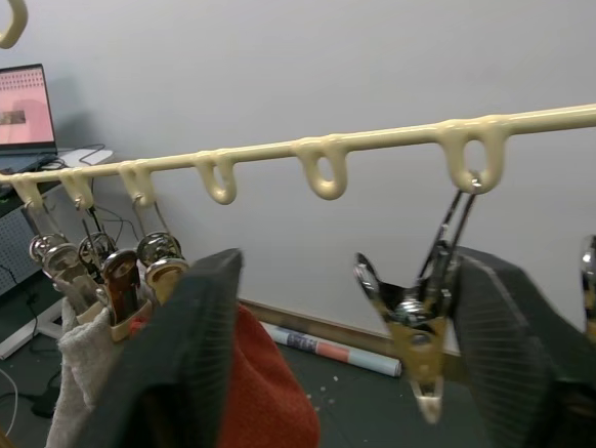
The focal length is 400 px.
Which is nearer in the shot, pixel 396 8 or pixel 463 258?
pixel 463 258

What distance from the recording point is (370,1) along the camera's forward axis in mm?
668

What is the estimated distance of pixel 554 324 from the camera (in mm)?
68

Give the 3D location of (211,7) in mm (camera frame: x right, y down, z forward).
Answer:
(-173, -431, 786)

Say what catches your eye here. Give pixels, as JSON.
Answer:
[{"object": "bare metal clip", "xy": [419, 347]}]

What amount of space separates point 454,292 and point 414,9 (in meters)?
0.682

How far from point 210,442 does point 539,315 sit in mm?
64

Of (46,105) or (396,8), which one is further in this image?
(46,105)

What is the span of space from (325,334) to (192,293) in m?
1.119

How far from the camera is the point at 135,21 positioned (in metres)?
0.864

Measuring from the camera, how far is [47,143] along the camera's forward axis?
3.302 feet

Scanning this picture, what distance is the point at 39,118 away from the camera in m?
1.005

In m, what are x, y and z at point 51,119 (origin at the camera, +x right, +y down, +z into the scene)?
(-0.619, -0.263, 1.001)

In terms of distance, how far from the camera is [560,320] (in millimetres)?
69

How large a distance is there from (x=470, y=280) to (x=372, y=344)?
107.1cm

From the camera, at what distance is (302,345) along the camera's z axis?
3.786 ft

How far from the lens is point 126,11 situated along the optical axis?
86.2cm
